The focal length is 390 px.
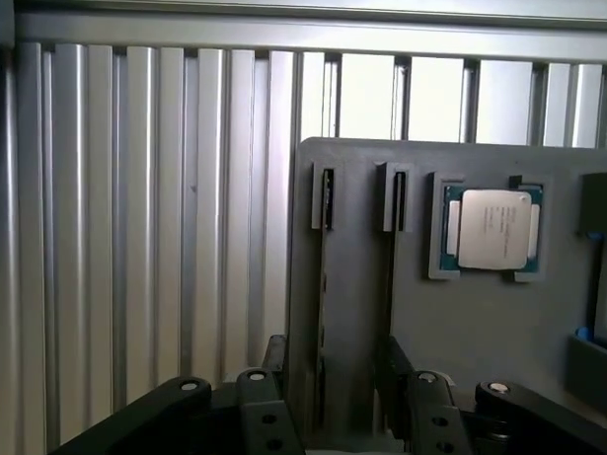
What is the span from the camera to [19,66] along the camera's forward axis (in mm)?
217

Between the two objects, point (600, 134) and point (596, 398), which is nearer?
point (596, 398)

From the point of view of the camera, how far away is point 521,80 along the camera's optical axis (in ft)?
0.730

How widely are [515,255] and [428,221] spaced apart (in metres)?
0.048

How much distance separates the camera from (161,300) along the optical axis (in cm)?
22.5

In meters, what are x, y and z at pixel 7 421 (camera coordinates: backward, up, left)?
(-0.226, -0.116, 0.176)

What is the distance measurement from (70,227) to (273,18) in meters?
0.168

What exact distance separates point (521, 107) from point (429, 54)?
0.061 meters

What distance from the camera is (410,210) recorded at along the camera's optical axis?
198 millimetres

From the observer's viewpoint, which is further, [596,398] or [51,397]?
[51,397]

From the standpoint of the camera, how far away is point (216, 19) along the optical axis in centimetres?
22.0

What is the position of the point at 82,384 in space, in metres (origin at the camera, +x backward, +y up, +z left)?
(-0.225, -0.093, 0.131)

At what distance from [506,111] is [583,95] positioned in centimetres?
4.6

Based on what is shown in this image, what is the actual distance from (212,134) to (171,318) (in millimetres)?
109

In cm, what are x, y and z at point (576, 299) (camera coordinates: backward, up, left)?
(-22.0, -4.1, -15.7)

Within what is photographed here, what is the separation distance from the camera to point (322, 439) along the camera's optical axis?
0.730ft

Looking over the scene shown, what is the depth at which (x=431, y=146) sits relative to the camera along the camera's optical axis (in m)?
0.216

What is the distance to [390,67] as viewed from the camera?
22.1 cm

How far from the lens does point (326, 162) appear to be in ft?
0.713

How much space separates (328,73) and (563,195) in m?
0.149
